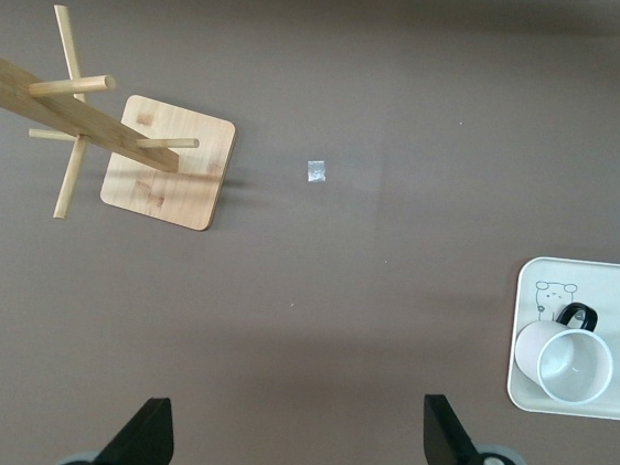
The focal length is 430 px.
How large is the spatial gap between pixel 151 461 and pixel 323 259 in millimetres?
487

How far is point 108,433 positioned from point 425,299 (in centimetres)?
50.0

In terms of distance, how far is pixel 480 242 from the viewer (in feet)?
1.981

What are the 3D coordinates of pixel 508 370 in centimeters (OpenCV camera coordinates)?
(28.5, 19.9, 59.5)

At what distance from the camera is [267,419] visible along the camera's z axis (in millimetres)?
612

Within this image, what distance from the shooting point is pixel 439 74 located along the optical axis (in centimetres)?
61.3

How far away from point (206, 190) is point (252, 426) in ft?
1.136

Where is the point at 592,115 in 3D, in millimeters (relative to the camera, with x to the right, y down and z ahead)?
(408, -169, 600)

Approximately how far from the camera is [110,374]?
62.5 centimetres

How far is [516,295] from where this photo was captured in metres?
0.597

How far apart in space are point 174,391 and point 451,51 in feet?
2.080

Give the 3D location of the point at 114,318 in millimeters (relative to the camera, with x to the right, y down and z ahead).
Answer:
(-284, 125, 627)

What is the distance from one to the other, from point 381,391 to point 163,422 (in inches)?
20.14

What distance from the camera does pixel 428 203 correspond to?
609 millimetres

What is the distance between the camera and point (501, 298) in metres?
0.600

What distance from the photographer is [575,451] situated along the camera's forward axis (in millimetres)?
587

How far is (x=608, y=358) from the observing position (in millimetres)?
507

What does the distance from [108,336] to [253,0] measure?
1.738ft
